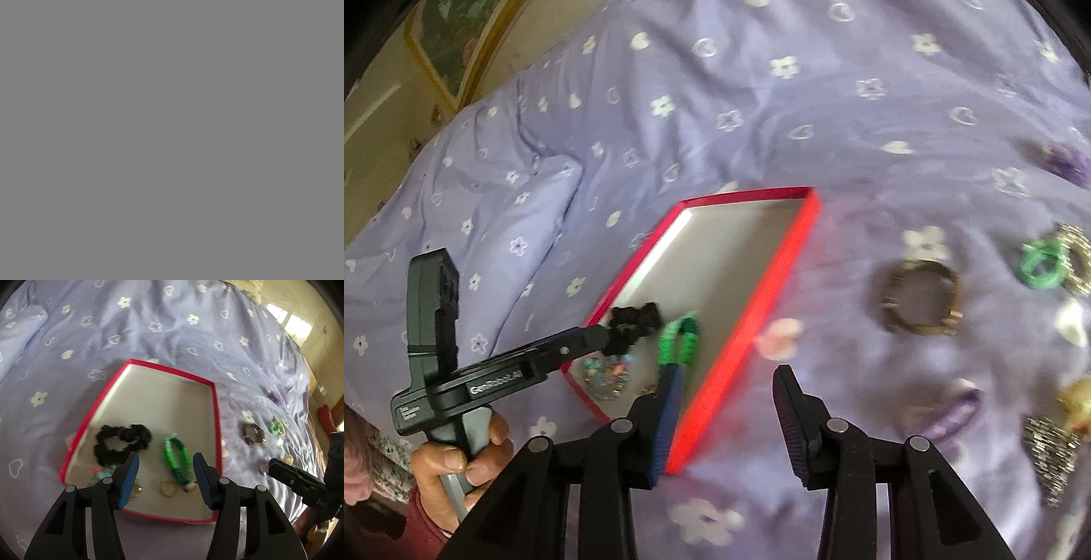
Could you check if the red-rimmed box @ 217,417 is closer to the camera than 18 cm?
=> Nope
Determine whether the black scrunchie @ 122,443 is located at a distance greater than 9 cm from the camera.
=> Yep
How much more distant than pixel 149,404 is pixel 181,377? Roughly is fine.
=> 5 cm
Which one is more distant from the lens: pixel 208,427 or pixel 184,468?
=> Pixel 208,427
